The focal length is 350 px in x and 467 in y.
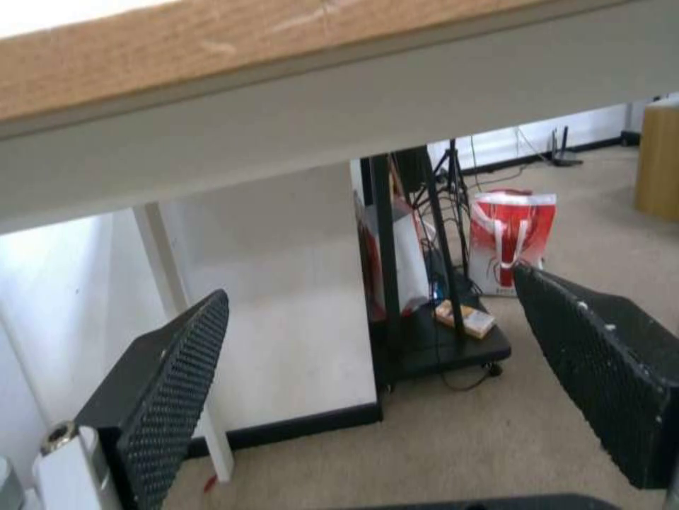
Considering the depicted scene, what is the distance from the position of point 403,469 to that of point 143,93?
35.42 inches

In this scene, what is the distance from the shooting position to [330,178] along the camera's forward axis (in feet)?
2.686

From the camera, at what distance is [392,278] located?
1.036 m

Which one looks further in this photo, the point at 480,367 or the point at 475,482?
the point at 480,367

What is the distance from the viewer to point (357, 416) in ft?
3.318

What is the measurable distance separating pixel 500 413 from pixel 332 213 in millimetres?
635

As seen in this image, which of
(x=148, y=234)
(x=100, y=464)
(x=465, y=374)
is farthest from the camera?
(x=465, y=374)

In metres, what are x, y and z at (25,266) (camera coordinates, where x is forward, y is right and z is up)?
(0.828, -0.777, -0.003)

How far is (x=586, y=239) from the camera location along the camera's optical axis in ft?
5.600

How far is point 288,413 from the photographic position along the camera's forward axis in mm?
1005

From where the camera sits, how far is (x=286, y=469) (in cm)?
94.2

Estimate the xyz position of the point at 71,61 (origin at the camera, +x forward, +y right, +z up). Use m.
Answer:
(0.131, -0.105, 0.059)

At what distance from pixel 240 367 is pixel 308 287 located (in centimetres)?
26.2

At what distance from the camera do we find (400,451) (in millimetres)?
926

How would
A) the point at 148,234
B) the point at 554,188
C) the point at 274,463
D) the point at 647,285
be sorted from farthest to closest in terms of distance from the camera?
the point at 554,188
the point at 647,285
the point at 274,463
the point at 148,234

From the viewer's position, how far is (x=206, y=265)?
861 millimetres

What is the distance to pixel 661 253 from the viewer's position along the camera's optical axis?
1.485m

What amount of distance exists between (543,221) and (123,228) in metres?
1.358

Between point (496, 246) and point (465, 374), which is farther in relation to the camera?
point (496, 246)

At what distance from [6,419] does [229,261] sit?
61.0cm

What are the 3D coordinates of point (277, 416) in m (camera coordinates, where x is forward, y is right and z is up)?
(1.005, -0.187, -0.332)

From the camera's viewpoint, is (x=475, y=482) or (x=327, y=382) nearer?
(x=475, y=482)
